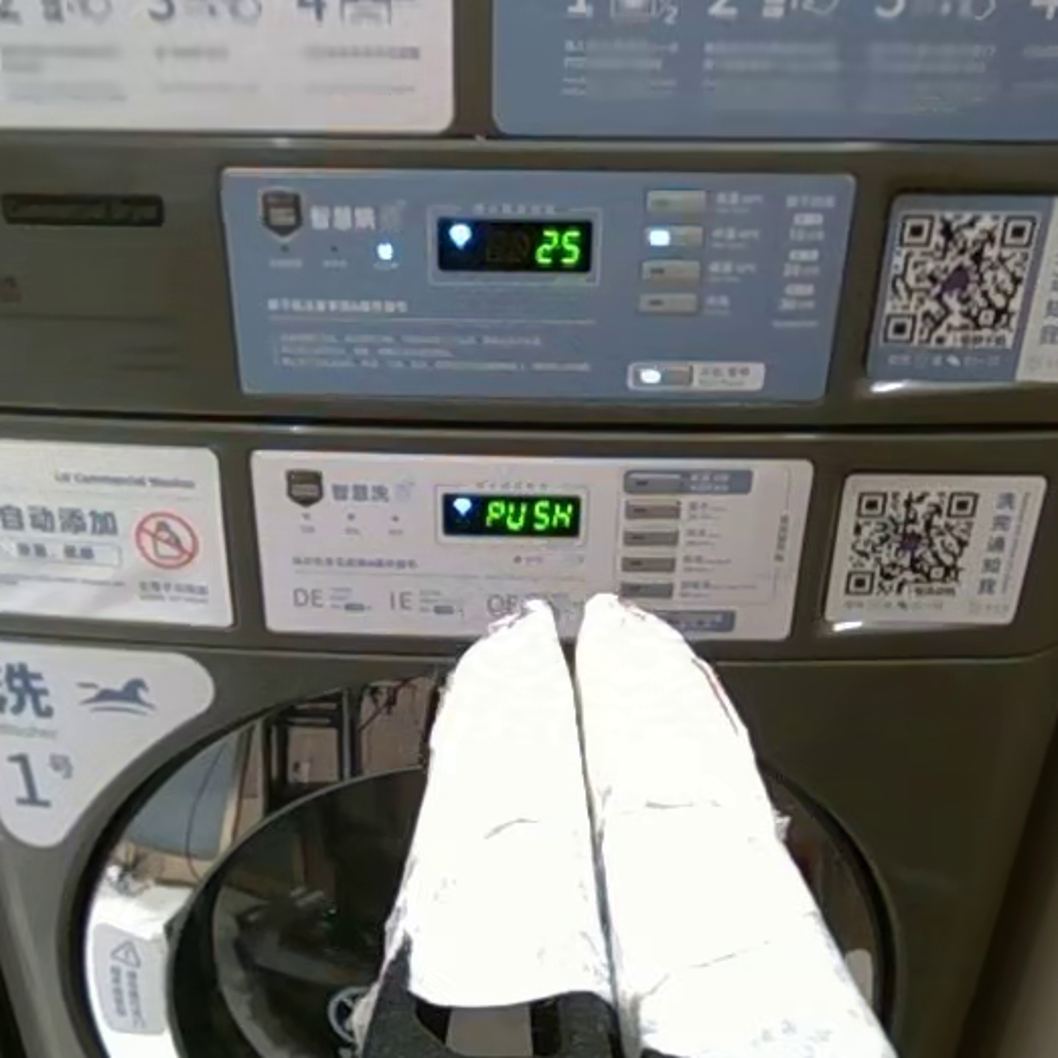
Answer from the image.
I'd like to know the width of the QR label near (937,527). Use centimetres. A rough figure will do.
10

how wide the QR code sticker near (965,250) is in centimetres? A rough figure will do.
7

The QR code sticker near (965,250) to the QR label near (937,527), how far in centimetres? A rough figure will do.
14

